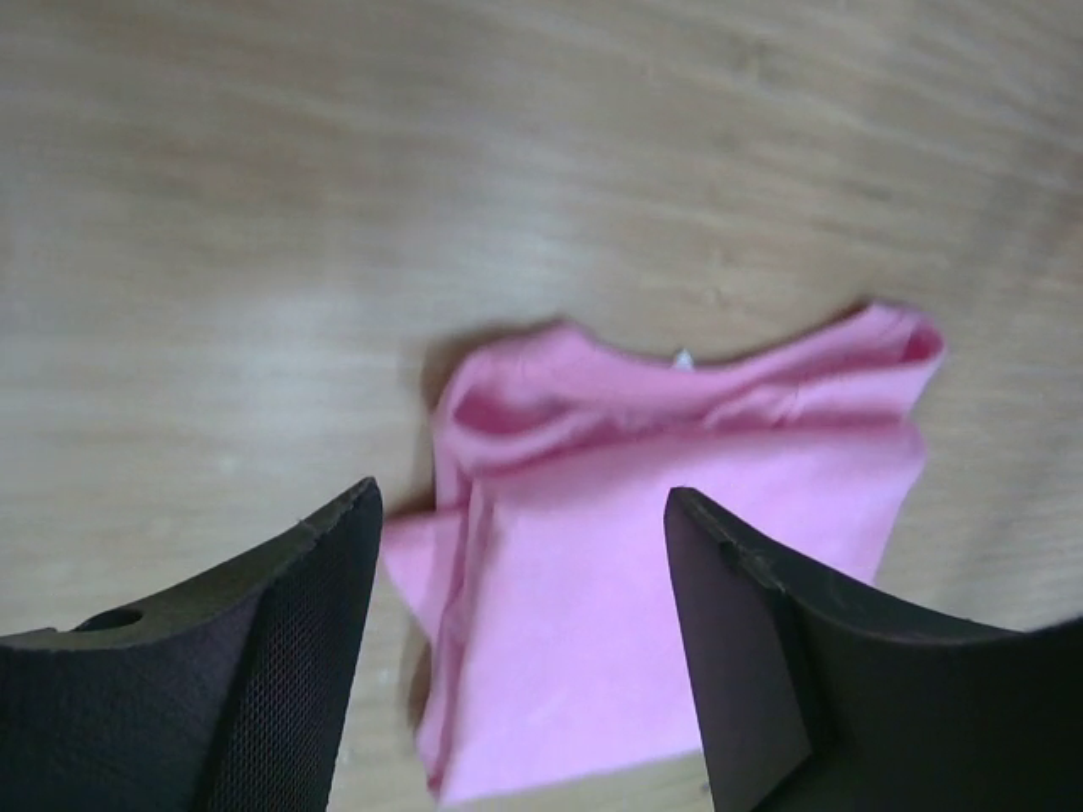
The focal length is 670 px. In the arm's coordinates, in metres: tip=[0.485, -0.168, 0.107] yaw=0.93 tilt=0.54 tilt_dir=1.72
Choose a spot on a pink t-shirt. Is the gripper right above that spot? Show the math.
Pink t-shirt: at (532, 579)
Spot straight below the gripper: (425, 344)
Error right in the image ≈ 0.023 m
Error up in the image ≈ -0.081 m
Image right, in the arm's axes = (cos(yaw), sin(yaw)) = (cos(0.93), sin(0.93)) = (0.598, 0.802)
Image up, in the arm's axes = (-sin(yaw), cos(yaw)) = (-0.802, 0.598)
Move = error right · image right + error up · image up = 0.023 · (0.598, 0.802) + (-0.081) · (-0.802, 0.598) = (0.079, -0.030) m
New position = tip + move = (0.485, -0.168) + (0.079, -0.030) = (0.564, -0.198) m
Distance to move = √(0.079² + (-0.030)²) = 0.085 m
Lined up (within 0.02 m)? 0.085 ≥ 0.02, so no
